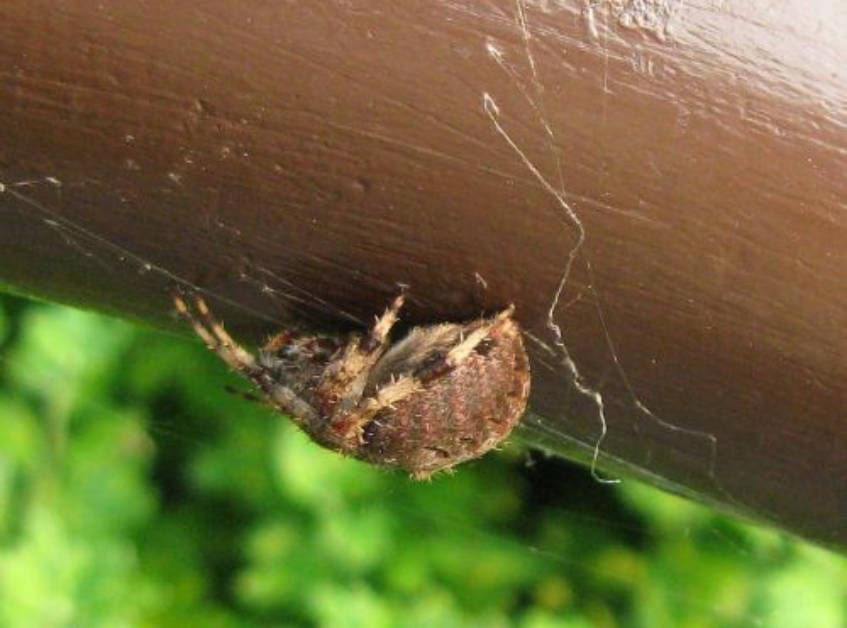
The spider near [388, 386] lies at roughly 10.7cm from the camera.
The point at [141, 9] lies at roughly 8.1cm from the camera.
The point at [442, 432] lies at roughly 10.5cm from the camera.
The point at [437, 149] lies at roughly 8.3cm from the camera.
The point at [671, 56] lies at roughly 8.3cm from the camera.
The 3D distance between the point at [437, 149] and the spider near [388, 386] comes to 2.8cm.
